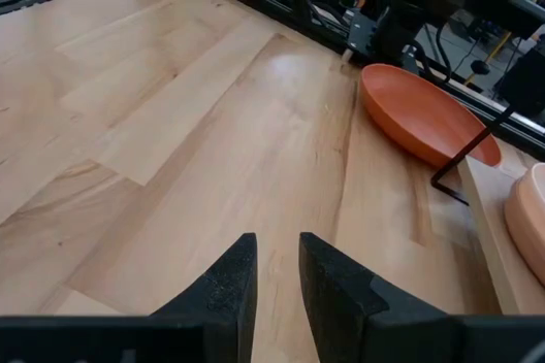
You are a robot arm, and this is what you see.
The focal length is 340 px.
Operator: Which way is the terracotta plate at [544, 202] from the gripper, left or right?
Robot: right
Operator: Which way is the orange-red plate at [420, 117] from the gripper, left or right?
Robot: right
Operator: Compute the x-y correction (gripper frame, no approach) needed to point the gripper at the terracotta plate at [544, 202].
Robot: right by 203 mm and down by 39 mm
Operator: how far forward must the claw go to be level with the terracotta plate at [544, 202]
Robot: approx. 126 mm
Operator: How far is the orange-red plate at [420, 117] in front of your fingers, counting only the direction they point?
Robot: approx. 364 mm
